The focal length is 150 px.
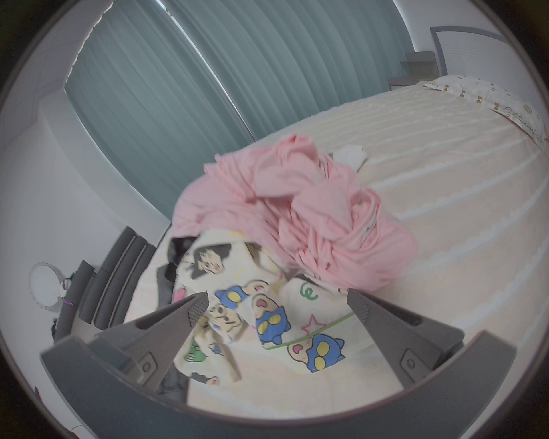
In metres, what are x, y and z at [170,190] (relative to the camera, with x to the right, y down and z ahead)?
(-1.249, -0.347, 1.537)

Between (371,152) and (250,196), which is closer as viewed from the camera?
(250,196)

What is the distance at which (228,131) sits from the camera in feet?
3.624

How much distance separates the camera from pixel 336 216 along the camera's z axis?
121 millimetres

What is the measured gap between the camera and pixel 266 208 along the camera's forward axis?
156mm

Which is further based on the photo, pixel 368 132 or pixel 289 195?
pixel 368 132

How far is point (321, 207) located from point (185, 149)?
1.539m

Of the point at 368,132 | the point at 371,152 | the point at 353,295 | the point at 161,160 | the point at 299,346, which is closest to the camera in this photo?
the point at 353,295

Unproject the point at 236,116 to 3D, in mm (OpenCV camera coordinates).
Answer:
(-306, -821, 1020)

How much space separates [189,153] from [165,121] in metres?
0.381

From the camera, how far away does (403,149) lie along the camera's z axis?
0.240 meters

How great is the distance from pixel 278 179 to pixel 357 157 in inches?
9.17

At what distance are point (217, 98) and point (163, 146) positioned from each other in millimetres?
732

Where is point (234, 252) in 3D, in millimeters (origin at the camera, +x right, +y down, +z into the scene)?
(-44, 36, 156)

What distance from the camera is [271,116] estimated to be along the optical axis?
102.0 cm

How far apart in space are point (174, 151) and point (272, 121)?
984 mm

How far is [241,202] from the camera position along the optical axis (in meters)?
0.169

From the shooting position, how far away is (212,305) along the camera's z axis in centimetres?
15.8

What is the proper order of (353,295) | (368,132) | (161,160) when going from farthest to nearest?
(161,160)
(368,132)
(353,295)

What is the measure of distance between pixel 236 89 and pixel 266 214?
124.1 cm

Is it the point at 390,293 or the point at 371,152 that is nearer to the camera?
the point at 390,293

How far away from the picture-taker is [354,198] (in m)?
0.132

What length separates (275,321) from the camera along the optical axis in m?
0.130
